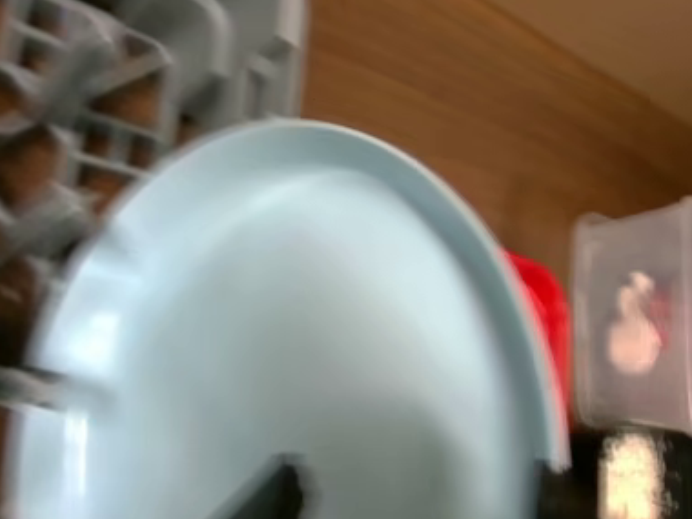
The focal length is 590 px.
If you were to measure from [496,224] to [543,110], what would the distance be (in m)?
0.130

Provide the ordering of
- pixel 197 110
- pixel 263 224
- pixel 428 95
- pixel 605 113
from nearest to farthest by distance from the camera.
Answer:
pixel 263 224, pixel 197 110, pixel 428 95, pixel 605 113

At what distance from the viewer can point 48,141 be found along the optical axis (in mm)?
246

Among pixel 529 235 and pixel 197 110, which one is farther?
pixel 529 235

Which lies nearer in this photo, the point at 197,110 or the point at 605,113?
the point at 197,110

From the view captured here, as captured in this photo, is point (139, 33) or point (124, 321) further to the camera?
point (139, 33)

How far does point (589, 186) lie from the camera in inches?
20.65

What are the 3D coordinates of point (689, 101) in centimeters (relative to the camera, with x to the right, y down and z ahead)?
(38.7, -18.0, 62.9)

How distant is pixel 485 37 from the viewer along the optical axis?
453 millimetres

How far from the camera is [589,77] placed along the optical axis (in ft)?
1.800

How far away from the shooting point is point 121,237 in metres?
0.222

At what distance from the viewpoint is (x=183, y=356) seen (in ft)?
0.719

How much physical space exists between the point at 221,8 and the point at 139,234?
0.095 meters

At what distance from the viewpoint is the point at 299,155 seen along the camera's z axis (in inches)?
7.45

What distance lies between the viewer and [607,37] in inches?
20.07

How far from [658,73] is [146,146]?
52.2 centimetres

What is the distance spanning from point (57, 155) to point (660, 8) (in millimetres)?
461

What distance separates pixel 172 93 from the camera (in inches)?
10.52

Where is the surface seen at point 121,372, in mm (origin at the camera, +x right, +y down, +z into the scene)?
(-82, 42, 228)

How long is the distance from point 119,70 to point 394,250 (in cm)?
16.4

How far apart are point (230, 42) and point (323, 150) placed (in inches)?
3.26

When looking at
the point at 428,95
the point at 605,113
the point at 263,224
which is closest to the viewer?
the point at 263,224

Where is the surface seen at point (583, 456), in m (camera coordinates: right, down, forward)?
(0.197, 0.163, 0.463)
